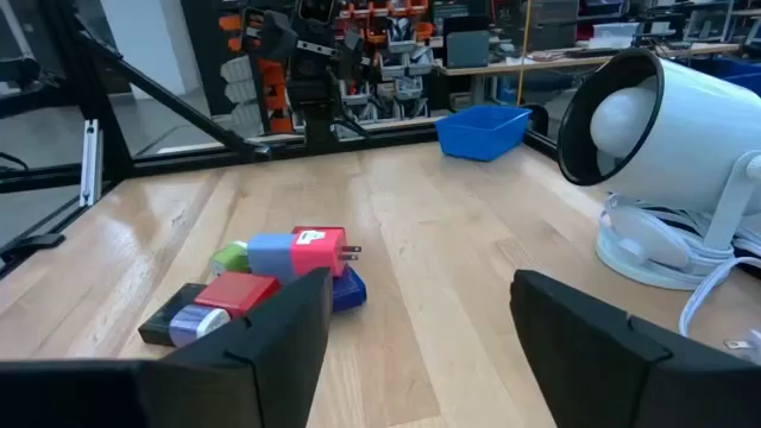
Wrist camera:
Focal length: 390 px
the red cube located at 236,291 side relative to gripper (left/right): Left.
L/R of the white label located at 310,235 w.r.t. gripper: Left.
